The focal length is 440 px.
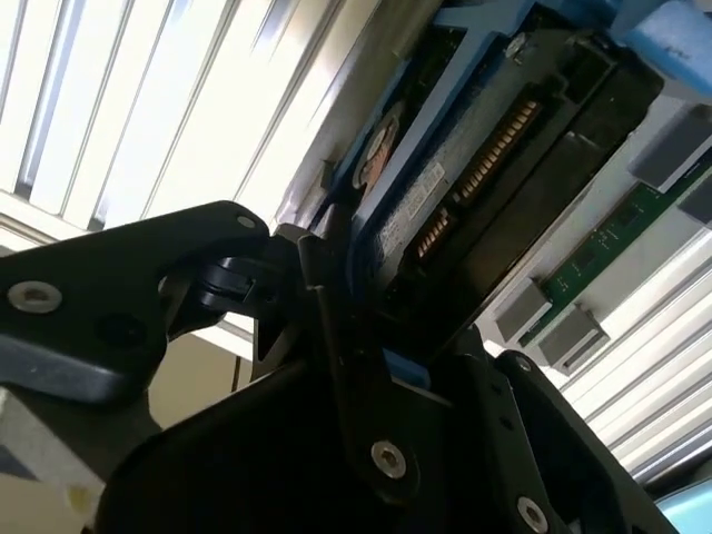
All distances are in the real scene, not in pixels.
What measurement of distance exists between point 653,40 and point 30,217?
0.292 metres

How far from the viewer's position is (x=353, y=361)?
81mm

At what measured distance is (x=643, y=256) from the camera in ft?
0.826

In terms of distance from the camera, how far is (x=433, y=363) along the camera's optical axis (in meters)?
0.108

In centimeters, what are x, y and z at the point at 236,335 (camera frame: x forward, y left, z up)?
(28.5, 7.7, -4.5)

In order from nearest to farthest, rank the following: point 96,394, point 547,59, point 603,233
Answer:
point 96,394
point 547,59
point 603,233

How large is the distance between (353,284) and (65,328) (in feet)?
0.233

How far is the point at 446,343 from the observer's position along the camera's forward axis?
10.2 centimetres

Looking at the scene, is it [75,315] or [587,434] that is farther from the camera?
[587,434]

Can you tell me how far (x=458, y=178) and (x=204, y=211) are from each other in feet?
0.194

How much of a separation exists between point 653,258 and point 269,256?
24.2cm

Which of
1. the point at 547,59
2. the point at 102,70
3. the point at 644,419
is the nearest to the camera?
the point at 547,59

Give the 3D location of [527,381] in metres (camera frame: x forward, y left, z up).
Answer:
(0.111, -0.044, -0.029)

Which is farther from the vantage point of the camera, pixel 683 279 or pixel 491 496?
pixel 683 279

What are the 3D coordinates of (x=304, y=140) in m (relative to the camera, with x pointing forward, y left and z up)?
(0.224, 0.026, 0.064)

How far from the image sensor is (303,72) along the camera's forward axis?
208 millimetres

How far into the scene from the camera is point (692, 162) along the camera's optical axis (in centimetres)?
20.3

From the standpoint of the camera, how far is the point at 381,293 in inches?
4.24

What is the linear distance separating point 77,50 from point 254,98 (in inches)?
3.29

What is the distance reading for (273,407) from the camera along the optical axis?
0.240 ft

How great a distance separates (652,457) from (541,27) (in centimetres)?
38.2

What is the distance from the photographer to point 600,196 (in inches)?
9.14

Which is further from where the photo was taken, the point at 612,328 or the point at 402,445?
the point at 612,328
